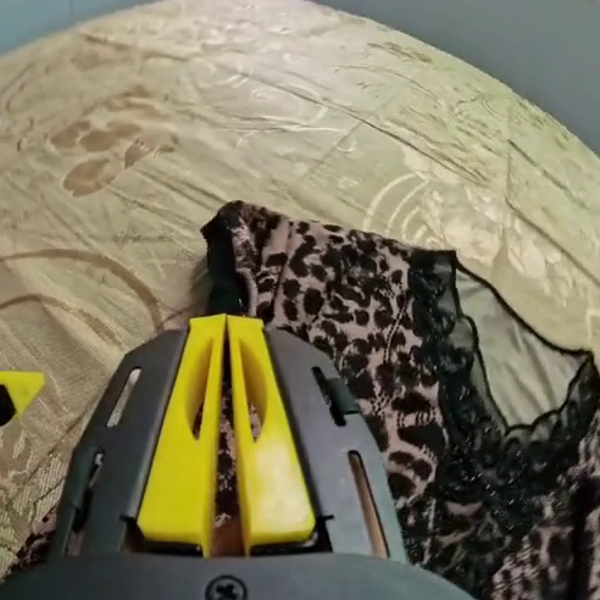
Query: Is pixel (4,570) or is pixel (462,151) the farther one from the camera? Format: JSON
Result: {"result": "pixel (462,151)"}
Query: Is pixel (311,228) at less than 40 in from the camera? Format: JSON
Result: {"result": true}
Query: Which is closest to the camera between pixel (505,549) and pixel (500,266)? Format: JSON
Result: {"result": "pixel (505,549)"}
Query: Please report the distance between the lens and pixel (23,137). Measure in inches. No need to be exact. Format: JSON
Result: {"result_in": 17}
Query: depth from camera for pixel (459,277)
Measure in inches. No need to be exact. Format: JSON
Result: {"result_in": 17}
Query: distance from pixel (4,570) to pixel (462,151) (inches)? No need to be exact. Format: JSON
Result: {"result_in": 36}
